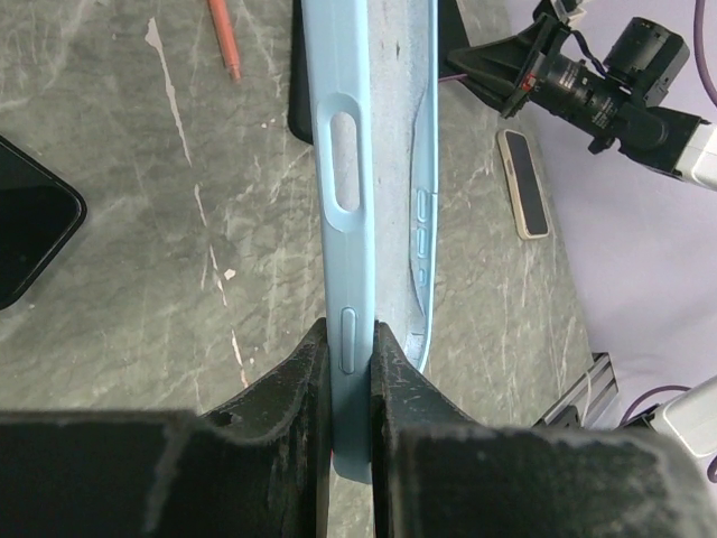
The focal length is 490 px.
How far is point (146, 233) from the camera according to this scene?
296 mm

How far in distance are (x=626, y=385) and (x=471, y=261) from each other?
443mm

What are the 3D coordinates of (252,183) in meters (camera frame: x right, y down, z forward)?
(-0.077, -0.063, 0.356)

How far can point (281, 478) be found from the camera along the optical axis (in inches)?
2.47

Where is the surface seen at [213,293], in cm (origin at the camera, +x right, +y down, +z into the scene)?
(-9.4, 1.6, 32.0)

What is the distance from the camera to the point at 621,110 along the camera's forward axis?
1.625 feet

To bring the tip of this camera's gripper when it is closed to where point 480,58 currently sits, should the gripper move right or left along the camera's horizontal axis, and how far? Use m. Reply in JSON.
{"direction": "right", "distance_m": 0.133}

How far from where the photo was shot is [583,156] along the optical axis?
76.6 centimetres

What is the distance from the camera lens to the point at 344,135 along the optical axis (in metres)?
0.089

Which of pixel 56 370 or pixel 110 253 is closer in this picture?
pixel 56 370

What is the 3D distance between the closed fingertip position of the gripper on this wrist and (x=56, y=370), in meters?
0.188

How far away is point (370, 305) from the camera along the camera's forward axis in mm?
105

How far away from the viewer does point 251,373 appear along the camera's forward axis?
1.077ft

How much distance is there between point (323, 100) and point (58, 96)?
257mm

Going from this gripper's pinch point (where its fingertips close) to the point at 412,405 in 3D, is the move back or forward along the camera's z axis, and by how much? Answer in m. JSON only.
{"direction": "back", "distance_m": 0.067}

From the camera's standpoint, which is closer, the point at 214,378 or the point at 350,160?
the point at 350,160

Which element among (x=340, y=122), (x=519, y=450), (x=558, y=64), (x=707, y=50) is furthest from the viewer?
(x=707, y=50)

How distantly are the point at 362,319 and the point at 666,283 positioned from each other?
0.770 meters

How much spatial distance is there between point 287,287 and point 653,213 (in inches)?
24.30

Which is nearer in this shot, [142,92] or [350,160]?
[350,160]

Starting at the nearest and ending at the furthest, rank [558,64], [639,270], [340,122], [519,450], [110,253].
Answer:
1. [519,450]
2. [340,122]
3. [110,253]
4. [558,64]
5. [639,270]

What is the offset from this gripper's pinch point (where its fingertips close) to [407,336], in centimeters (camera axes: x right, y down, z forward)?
(1.8, 0.6, 2.1)

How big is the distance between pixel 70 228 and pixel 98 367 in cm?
7.5

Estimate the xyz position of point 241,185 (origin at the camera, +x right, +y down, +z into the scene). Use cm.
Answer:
(-8.3, -6.0, 35.0)

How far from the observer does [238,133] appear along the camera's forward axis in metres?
0.356

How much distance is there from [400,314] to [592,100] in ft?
1.524

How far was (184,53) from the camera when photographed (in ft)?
1.104
